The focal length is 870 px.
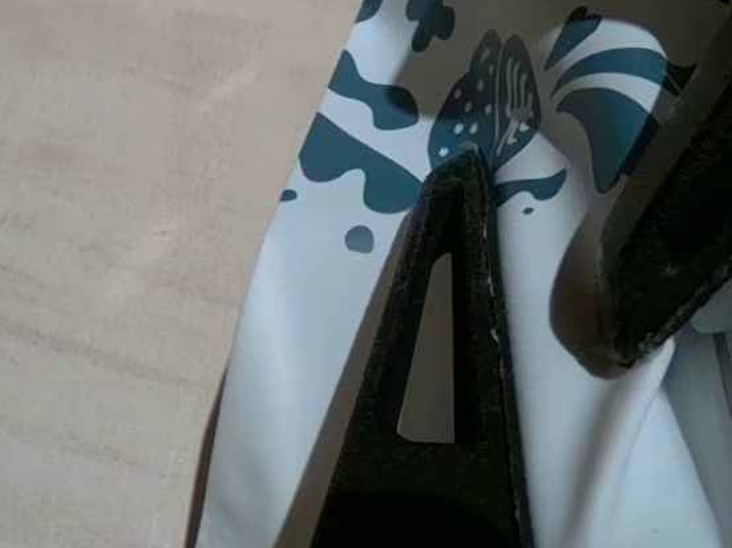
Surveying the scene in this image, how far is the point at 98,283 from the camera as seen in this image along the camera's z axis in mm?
175

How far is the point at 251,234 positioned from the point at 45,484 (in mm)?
63

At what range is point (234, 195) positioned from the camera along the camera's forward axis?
0.191 meters

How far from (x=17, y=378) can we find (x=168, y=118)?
0.066 meters

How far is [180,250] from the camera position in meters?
0.183

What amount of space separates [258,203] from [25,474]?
0.071 metres

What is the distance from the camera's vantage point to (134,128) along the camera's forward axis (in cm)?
19.2

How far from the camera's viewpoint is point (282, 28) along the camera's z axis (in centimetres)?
21.5

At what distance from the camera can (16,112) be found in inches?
7.33

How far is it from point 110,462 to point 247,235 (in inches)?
2.13

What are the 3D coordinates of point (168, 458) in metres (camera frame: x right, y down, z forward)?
(-0.036, 0.034, 0.165)

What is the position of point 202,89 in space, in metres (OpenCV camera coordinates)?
(-0.037, -0.043, 0.201)

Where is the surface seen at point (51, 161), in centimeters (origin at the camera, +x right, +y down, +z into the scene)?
(-6.5, -2.4, 18.4)

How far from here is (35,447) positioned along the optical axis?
160mm

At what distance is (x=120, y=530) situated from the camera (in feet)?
0.519

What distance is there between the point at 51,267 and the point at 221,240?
34 millimetres

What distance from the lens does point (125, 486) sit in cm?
16.1
